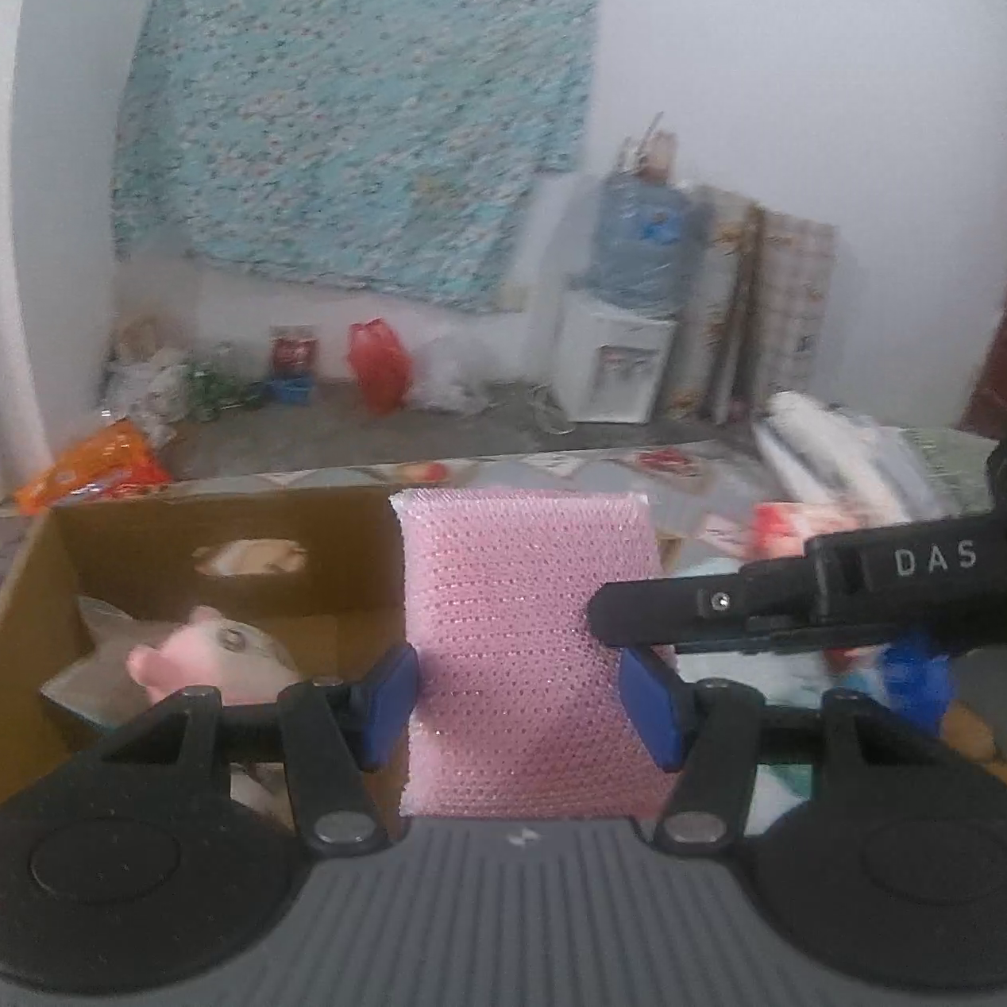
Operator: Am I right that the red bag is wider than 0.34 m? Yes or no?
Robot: no
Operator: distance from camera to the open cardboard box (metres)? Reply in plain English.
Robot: 0.275 m or so.
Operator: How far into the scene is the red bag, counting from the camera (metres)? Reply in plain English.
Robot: It's about 1.686 m away.
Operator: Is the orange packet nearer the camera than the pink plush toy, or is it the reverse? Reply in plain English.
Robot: The pink plush toy.
